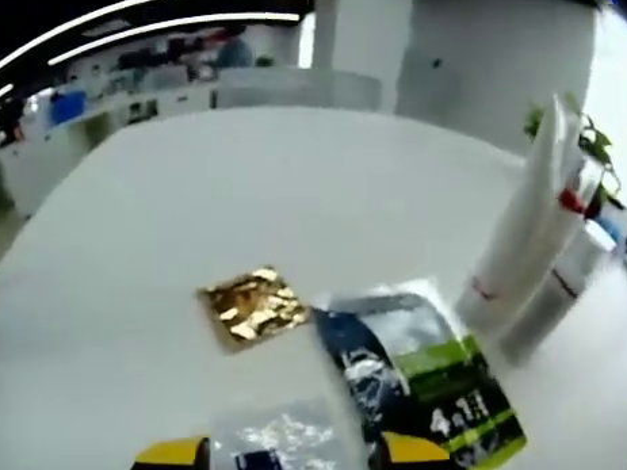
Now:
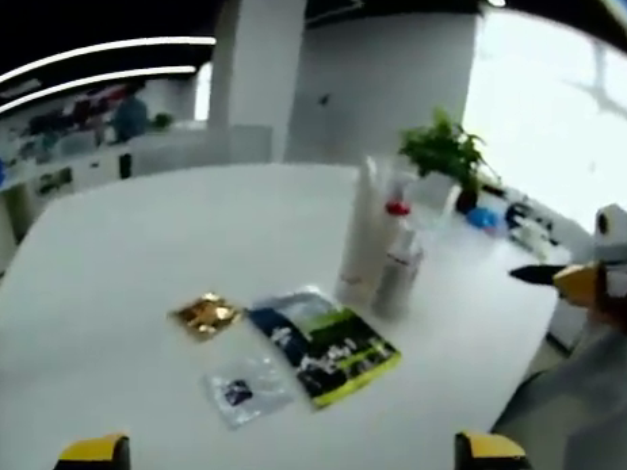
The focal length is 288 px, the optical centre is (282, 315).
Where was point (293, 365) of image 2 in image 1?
[367, 433]
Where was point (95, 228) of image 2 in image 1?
[152, 160]
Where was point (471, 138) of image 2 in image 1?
[599, 136]
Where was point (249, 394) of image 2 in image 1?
out of view
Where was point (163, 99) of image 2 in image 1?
[266, 44]
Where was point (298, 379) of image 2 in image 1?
[368, 465]
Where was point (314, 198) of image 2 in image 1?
[430, 159]
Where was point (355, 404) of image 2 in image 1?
out of view
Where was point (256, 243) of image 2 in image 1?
[352, 200]
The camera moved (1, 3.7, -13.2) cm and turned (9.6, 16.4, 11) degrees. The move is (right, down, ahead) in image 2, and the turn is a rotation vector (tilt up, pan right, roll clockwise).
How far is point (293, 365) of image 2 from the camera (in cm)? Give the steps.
In image 1: (367, 433)
Lens distortion: too large to triangulate
Depth ≈ 27.2 cm
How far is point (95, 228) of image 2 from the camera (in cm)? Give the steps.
In image 1: (152, 160)
Lens distortion: too large to triangulate
Depth ≈ 50.7 cm
